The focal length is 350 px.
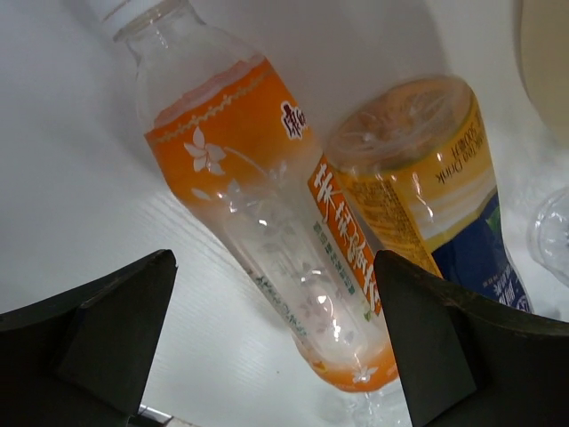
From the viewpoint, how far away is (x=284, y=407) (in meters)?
0.287

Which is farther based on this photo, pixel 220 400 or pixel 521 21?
pixel 220 400

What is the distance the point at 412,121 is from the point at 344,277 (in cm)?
7.0

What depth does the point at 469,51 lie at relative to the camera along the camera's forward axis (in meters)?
0.174

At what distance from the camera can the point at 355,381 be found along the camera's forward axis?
0.590ft

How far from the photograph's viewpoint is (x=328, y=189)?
0.137 m

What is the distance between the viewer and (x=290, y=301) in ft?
0.498

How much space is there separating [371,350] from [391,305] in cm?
5.2

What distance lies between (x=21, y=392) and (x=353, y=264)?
120mm

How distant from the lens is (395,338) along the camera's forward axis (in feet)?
0.412

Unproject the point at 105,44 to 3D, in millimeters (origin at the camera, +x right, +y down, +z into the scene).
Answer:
(-75, -72, 143)

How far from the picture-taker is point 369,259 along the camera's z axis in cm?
16.9

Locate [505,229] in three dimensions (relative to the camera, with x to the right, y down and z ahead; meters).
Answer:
(0.151, 0.008, 0.239)

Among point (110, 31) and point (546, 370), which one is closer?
point (546, 370)

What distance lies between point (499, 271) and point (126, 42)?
201mm

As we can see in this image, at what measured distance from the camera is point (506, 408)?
6.6 cm

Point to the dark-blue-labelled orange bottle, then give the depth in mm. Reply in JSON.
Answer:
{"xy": [427, 197], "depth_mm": 135}

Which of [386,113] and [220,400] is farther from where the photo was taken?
[220,400]
